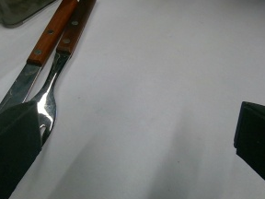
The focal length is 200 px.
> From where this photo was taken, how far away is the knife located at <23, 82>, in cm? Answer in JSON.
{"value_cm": 14.3}
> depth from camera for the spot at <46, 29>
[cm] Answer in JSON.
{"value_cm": 17.2}
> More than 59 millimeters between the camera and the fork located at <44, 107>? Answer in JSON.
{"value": true}
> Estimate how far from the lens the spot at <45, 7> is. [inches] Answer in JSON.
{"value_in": 8.1}
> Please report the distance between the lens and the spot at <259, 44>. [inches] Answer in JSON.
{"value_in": 8.6}
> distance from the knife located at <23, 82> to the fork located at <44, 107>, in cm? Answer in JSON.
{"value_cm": 2.7}
